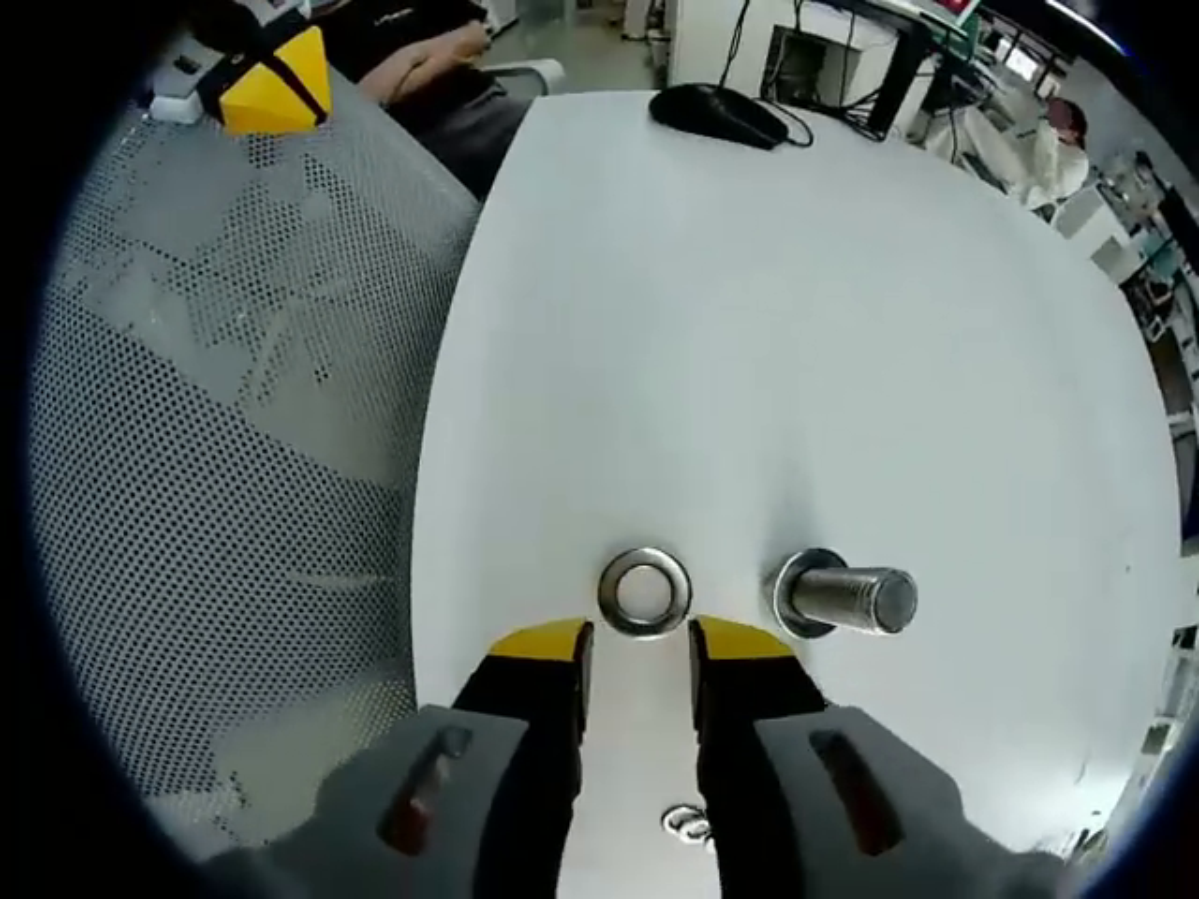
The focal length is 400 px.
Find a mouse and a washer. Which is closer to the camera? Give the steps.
Mouse: at (709, 111), depth ≈ 21.8 cm
Washer: at (643, 628), depth ≈ 14.1 cm
Comparison: 14.1 < 21.8
Closer: washer
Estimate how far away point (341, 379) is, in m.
0.16
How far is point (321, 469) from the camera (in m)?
0.15
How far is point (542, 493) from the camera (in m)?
0.16
